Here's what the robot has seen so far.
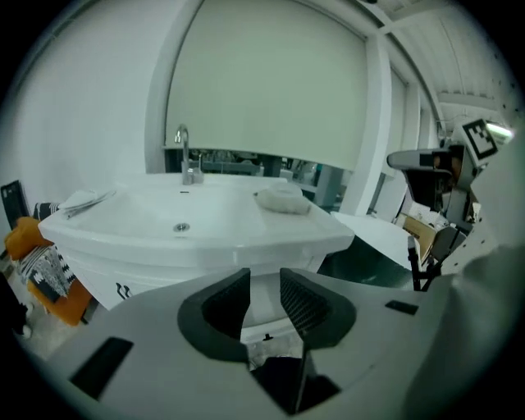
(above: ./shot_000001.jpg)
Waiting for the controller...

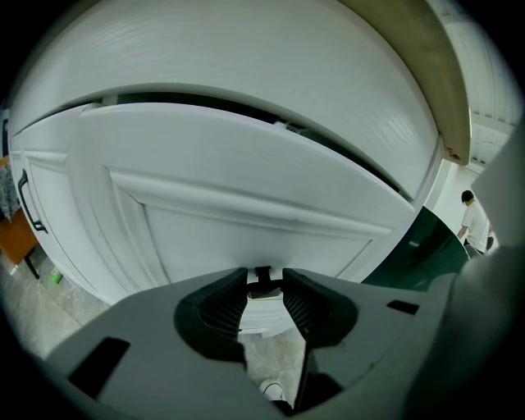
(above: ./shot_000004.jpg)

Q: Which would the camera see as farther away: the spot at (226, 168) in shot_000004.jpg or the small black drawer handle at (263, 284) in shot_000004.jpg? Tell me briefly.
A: The more distant is the small black drawer handle at (263, 284) in shot_000004.jpg.
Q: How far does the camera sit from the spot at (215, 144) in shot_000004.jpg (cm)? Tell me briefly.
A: Roughly 4.9 centimetres from the viewpoint.
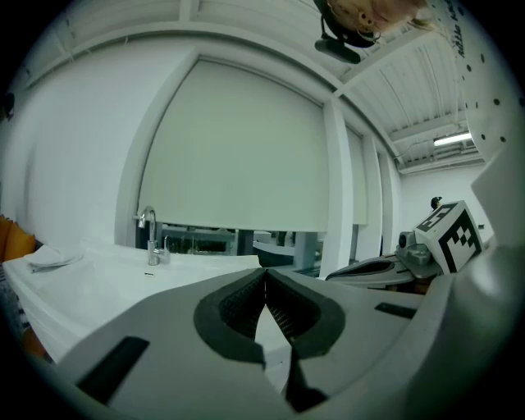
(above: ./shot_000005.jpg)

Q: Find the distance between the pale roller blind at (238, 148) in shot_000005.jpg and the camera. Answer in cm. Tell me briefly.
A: Depth: 82.6 centimetres.
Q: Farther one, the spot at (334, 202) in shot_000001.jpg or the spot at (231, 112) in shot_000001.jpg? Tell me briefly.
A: the spot at (334, 202) in shot_000001.jpg
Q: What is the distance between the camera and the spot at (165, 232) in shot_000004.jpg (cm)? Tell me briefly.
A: Depth: 7.4 centimetres.
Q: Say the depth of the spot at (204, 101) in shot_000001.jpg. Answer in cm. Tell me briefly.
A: It's roughly 55.4 centimetres from the lens.
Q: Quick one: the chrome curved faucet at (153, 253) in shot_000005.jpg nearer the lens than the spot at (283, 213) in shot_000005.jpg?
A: Yes
